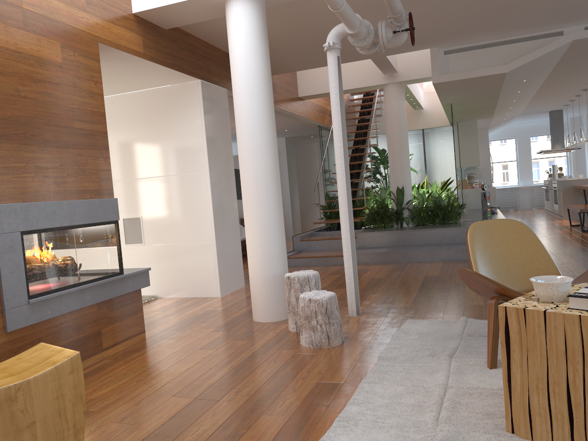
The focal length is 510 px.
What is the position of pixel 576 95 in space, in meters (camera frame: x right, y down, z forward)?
(5.72, -2.52, 10.29)

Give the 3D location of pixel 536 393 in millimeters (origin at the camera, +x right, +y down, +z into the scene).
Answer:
(896, 639, 1884)

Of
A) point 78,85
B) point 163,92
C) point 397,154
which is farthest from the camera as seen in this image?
point 397,154

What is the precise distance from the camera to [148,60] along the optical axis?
4.41 m

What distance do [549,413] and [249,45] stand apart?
325 cm

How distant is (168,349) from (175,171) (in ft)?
7.80

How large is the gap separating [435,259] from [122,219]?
3867mm

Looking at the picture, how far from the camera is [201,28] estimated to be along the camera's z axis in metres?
5.00

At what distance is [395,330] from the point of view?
141 inches

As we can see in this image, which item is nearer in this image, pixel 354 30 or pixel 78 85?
pixel 78 85

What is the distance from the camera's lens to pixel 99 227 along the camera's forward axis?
3.71 m

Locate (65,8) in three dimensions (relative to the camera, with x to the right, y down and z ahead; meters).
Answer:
(-1.58, -1.47, 3.53)

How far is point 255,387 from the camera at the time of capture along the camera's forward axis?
8.93 ft

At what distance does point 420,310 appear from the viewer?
13.4 ft

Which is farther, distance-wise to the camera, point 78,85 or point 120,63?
point 120,63

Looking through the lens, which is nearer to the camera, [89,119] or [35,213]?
[35,213]

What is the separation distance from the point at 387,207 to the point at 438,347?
4978 millimetres

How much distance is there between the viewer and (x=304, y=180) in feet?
42.8

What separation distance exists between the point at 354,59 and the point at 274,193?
3330 mm

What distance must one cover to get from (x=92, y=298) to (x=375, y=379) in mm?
2068

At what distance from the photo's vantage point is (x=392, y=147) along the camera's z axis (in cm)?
784

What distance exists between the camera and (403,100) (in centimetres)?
780

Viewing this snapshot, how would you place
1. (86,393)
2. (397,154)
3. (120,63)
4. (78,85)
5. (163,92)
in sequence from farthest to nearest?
(397,154) → (163,92) → (120,63) → (78,85) → (86,393)
